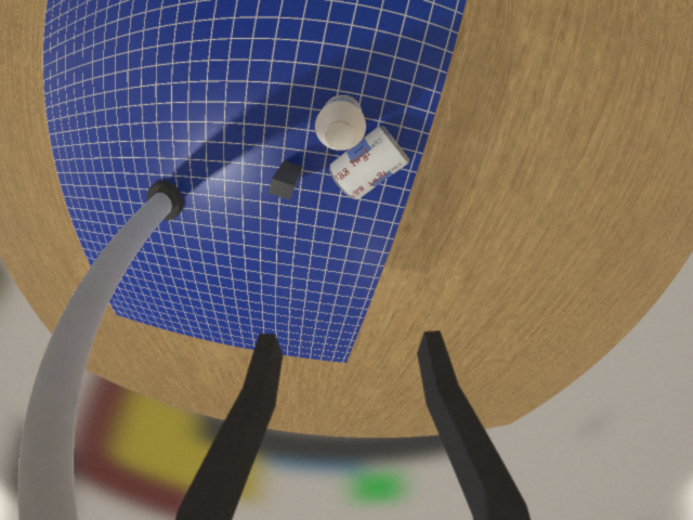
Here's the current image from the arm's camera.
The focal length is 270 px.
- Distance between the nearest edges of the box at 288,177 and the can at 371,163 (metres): 0.050 metres
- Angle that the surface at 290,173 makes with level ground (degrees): 90 degrees
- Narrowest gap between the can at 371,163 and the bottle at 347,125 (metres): 0.016 metres
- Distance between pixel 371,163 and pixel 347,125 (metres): 0.125 metres
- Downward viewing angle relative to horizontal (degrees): 51 degrees
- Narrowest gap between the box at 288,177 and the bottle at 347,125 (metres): 0.086 metres
